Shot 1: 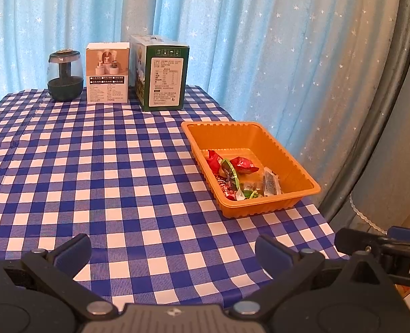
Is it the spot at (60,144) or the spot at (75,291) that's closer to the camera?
The spot at (75,291) sits closer.
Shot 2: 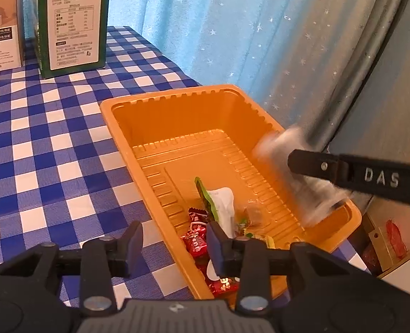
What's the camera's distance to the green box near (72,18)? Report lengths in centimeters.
Estimated at 35.6 cm.
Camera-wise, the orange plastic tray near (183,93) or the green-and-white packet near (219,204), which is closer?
The green-and-white packet is closer to the camera.
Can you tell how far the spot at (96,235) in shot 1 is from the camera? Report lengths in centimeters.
I'd say 35.5 cm.
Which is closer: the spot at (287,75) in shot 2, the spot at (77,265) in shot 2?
the spot at (77,265) in shot 2
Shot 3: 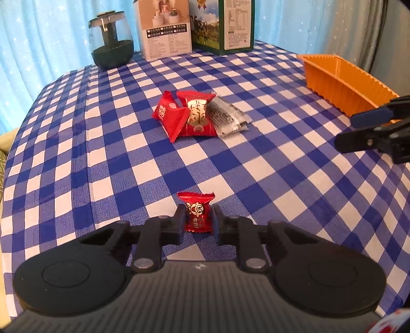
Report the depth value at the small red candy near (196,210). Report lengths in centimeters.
It's roughly 14.5 cm from the lens.
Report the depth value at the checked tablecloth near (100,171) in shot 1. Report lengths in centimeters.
Close to 48.0 cm.
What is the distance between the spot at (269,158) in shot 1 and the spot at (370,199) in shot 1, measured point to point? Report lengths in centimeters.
Close to 93.2 cm.
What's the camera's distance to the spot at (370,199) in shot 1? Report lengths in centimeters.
Estimated at 111.7 cm.
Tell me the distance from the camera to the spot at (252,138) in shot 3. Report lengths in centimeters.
That's 23.7 cm.
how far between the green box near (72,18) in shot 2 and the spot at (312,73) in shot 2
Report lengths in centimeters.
They're about 99.2 cm apart.
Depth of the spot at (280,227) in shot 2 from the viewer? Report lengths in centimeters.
I'd estimate 31.8 cm.
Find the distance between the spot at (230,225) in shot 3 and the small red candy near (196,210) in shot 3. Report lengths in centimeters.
I get 5.0 cm.
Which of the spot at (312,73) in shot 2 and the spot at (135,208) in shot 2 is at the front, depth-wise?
Pretty sure it's the spot at (135,208) in shot 2.
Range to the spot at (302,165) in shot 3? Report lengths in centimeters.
Its depth is about 20.6 cm.
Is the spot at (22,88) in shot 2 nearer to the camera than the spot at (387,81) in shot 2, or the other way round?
That's the spot at (22,88) in shot 2.
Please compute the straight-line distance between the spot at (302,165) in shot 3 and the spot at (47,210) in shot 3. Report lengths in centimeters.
It comes to 31.0 cm.
